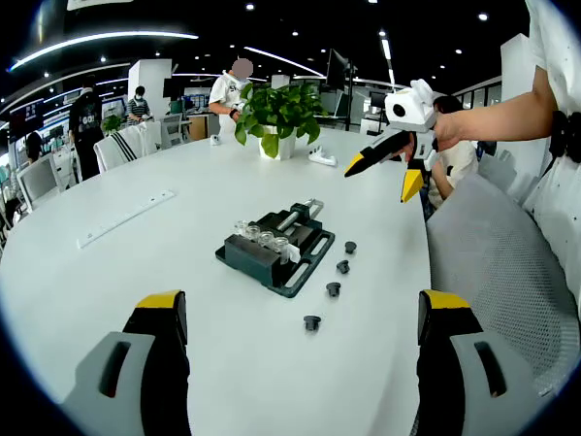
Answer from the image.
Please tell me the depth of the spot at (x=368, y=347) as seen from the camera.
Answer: It's 18.0 centimetres away.
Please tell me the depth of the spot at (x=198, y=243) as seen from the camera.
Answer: It's 32.3 centimetres away.
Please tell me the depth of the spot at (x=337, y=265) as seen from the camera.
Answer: It's 28.0 centimetres away.
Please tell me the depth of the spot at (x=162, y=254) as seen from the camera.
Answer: It's 28.7 centimetres away.
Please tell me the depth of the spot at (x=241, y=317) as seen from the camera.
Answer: It's 21.4 centimetres away.
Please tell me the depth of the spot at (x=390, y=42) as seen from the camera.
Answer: It's 241.7 centimetres away.
